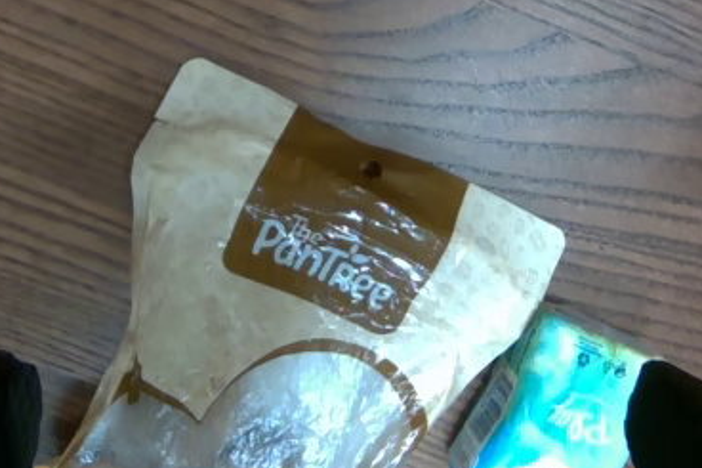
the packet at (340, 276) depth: 21.8 centimeters.
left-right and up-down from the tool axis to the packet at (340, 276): Right 0.5 centimeters / down 5.7 centimeters.
